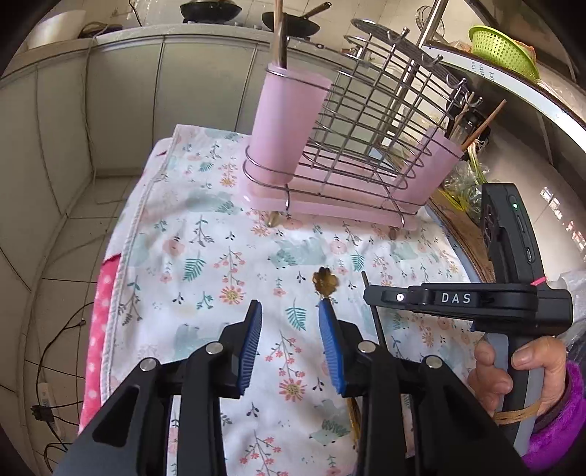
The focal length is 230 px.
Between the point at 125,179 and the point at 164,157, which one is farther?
the point at 125,179

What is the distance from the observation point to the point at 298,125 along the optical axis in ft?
0.624

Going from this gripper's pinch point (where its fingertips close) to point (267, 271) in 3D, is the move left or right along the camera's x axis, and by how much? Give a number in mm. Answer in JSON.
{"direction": "left", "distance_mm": 22}

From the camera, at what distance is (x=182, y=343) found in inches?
5.71

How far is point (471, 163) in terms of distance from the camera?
1.535 ft

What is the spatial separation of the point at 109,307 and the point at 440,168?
396 mm

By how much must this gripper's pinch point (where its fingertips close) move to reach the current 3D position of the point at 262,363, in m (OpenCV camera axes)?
(-0.022, 0.053, 0.026)

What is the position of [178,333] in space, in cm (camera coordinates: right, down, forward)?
(-8.6, 6.4, 14.9)

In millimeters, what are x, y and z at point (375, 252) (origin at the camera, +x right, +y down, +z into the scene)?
(112, 3, 286)

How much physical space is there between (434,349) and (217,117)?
3.587 ft

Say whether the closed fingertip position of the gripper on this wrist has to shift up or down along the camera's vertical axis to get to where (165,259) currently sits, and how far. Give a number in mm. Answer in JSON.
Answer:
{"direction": "up", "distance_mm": 26}

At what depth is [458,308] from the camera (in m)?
0.107

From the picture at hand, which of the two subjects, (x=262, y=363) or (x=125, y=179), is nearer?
(x=262, y=363)

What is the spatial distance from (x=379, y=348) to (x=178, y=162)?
1.072 feet

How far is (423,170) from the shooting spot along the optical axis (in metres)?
0.255

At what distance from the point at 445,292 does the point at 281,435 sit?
0.485 feet

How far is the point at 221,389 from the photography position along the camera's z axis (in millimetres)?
64

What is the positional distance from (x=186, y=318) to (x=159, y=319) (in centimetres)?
2.3

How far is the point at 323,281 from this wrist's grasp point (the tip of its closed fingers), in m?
0.105

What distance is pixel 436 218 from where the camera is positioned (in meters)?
0.441

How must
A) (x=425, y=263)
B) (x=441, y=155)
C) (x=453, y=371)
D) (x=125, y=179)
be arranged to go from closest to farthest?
(x=453, y=371), (x=441, y=155), (x=425, y=263), (x=125, y=179)

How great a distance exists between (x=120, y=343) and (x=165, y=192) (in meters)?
0.168

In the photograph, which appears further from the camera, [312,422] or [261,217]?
[261,217]

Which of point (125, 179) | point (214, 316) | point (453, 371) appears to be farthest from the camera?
point (125, 179)

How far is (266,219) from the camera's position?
0.888ft

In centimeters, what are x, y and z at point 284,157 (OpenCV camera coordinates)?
(-0.7, -9.5, 21.8)

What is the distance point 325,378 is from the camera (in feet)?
0.521
